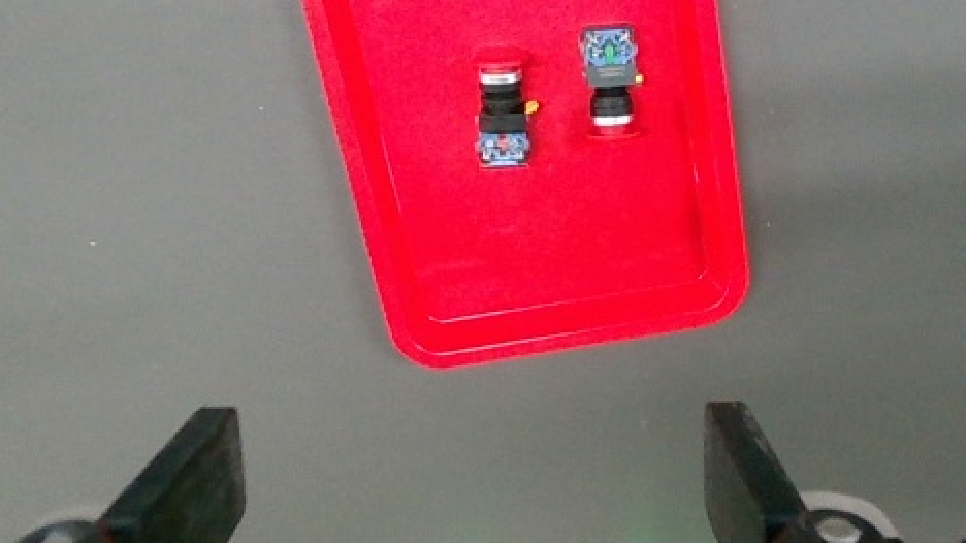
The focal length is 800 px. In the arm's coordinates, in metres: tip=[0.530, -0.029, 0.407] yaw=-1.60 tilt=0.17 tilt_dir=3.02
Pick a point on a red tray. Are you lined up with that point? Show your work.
Red tray: at (605, 240)
Where the gripper would land: (519, 103)
Offset right in the image ≈ 0.062 m
Offset up in the image ≈ -0.110 m
Image right, in the arm's axes = (cos(yaw), sin(yaw)) = (cos(-1.60), sin(-1.60)) = (-0.029, -1.000)
Image up, in the arm's axes = (-sin(yaw), cos(yaw)) = (1.000, -0.029)
Move = offset right × image right + offset up × image up = 0.062 × (-0.029, -1.000) + (-0.110) × (1.000, -0.029) = (-0.112, -0.059) m
Target = tip + move = (0.530, -0.029) + (-0.112, -0.059) = (0.418, -0.088) m
Length of the move = √((-0.112)² + (-0.059)²) = 0.127 m
Lined up (within 0.02 m)? 0.127 ≥ 0.02, so no
